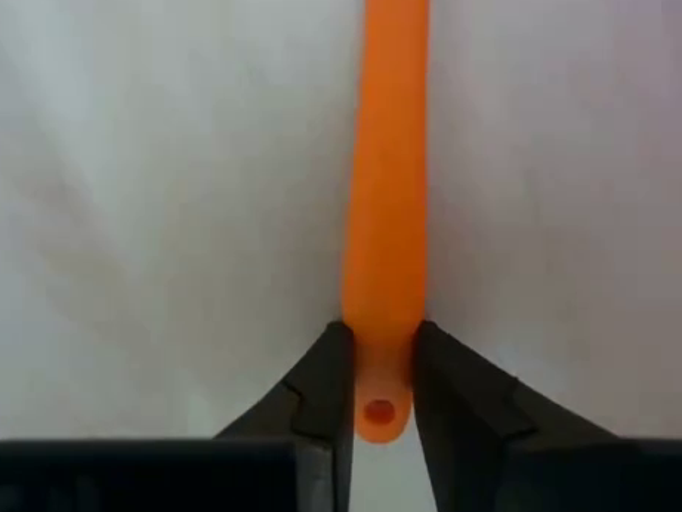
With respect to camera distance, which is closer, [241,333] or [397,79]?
[397,79]

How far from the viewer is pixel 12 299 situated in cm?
12.4

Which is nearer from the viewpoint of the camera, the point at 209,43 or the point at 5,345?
the point at 209,43

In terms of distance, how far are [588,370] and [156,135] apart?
0.376 feet

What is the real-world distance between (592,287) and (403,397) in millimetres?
49

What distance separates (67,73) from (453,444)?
11.5 cm

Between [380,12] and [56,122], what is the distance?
80mm

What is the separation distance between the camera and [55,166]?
0.116 m

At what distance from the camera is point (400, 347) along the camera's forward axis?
10.1cm

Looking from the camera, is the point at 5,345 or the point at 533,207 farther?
the point at 5,345

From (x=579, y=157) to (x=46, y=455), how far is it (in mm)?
106

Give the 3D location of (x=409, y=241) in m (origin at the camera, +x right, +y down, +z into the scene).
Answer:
(0.014, -0.003, 0.100)

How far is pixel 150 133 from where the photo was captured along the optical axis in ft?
0.366

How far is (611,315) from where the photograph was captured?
108mm

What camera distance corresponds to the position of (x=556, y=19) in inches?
3.86

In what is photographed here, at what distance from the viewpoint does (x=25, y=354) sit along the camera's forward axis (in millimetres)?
127

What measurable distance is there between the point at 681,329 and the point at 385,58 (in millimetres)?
88

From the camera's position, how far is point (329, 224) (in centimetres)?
11.1

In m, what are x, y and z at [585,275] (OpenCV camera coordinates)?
(0.054, 0.004, 0.107)

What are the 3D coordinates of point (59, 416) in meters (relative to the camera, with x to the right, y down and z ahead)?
(-0.078, 0.044, 0.130)

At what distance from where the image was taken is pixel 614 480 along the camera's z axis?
0.039 meters
